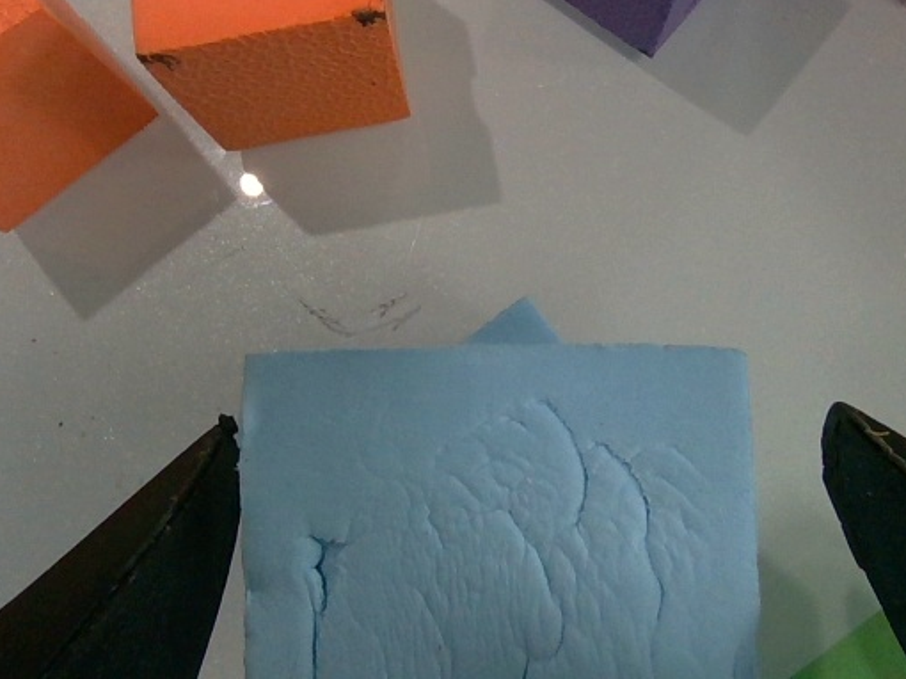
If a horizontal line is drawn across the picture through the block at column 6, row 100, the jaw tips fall below it.
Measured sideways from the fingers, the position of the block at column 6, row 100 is 12.1 cm left.
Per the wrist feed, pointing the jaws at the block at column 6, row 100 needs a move up.
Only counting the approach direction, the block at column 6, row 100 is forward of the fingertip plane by 9.7 cm.
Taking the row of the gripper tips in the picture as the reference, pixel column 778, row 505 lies below it.
